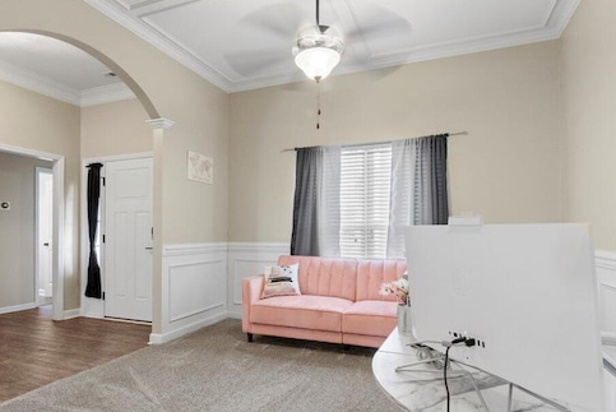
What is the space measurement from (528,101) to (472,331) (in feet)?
12.5

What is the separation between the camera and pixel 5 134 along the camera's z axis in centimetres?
442

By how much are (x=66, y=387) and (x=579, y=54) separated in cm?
477

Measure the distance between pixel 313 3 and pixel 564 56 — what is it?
2391mm

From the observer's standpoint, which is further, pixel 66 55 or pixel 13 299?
pixel 13 299

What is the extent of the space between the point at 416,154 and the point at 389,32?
4.14 feet

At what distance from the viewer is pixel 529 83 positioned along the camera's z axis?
4097 millimetres

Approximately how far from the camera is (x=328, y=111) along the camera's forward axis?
15.7ft

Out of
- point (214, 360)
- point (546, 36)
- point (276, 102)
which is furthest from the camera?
point (276, 102)

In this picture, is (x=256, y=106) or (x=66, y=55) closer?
(x=66, y=55)

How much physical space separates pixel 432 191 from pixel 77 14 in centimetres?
362

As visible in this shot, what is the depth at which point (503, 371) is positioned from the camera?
0.91 metres

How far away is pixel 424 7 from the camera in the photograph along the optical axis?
3.59 m

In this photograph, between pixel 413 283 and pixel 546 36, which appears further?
pixel 546 36

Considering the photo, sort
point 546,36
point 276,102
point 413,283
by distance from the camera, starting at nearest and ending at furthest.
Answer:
point 413,283
point 546,36
point 276,102

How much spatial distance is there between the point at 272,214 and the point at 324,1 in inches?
96.4

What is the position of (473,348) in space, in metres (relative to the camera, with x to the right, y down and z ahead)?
(0.40, 0.35, 0.98)

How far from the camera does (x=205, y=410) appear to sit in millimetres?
2425

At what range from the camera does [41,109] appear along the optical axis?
4821 mm

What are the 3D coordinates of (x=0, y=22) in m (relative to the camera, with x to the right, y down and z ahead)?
(-2.03, -1.21, 2.52)

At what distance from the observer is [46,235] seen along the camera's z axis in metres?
6.24

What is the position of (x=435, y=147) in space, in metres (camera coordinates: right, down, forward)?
(1.34, -0.61, 4.29)

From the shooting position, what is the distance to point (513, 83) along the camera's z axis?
13.6ft
